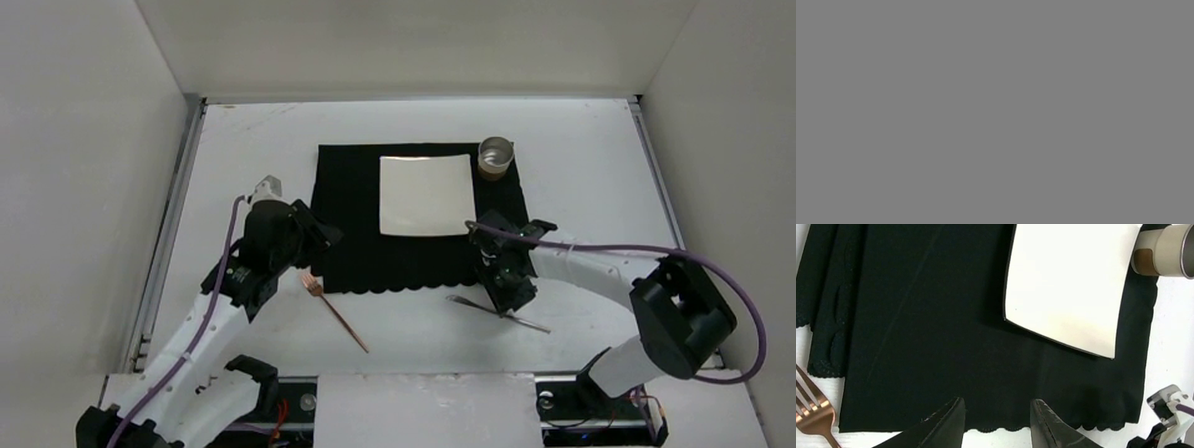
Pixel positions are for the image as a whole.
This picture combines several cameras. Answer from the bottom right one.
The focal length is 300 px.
The lateral move that lines the hand up with the fork at (x=803, y=402) is 5.8 inches to the left.
